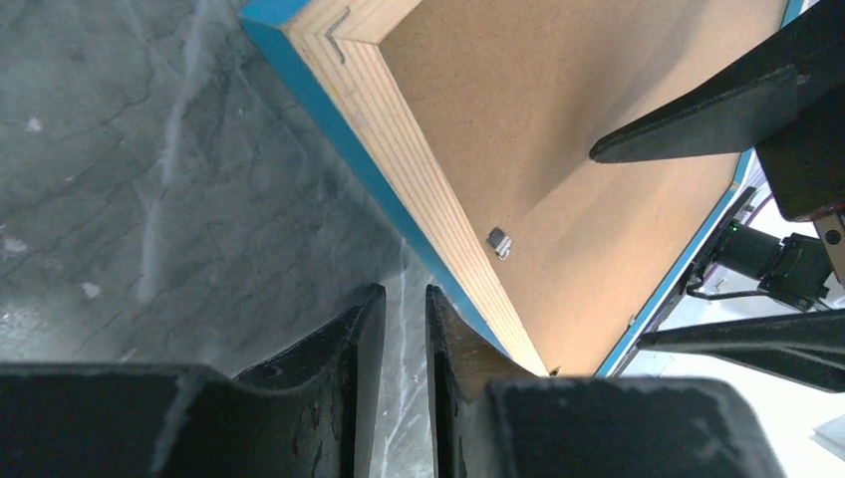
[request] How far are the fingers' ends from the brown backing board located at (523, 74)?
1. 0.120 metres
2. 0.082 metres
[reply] 2
